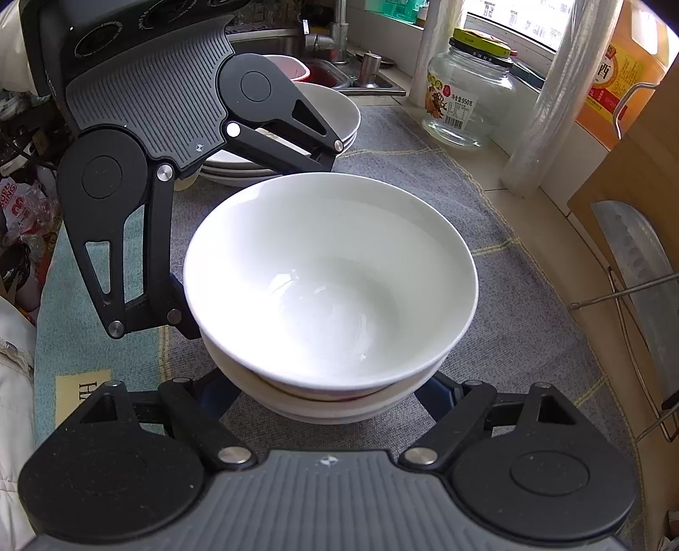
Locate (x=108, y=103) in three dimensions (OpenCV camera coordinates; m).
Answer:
(-0.091, -0.077, 0.089)

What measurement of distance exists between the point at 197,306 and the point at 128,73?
0.352ft

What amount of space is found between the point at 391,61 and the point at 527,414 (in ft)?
2.241

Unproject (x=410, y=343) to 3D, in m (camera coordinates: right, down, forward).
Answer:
(0.033, 0.021, 0.122)

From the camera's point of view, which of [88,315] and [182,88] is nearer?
[182,88]

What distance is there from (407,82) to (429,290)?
0.526 meters

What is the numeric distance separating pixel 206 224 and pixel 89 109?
0.075 m

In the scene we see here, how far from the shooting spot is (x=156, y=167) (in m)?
0.112

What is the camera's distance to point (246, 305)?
0.133 meters

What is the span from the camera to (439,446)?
0.197 ft

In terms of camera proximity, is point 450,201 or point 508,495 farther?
point 450,201

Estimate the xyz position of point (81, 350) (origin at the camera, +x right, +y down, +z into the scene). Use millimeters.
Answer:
(-177, 43, 172)

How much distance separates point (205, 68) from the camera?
0.112 meters

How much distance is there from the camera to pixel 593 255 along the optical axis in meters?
0.271

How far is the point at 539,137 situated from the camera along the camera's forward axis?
0.248 metres

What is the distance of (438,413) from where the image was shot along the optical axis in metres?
0.104

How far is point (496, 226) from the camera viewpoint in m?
0.259

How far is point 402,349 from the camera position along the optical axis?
124mm

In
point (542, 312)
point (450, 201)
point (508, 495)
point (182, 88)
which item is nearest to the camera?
point (508, 495)

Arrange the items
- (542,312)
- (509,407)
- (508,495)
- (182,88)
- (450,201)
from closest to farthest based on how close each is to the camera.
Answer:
(508,495)
(509,407)
(182,88)
(542,312)
(450,201)

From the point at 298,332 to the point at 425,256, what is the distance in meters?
0.065

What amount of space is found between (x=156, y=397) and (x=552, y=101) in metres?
0.379

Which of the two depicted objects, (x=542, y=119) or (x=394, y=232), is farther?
(x=542, y=119)
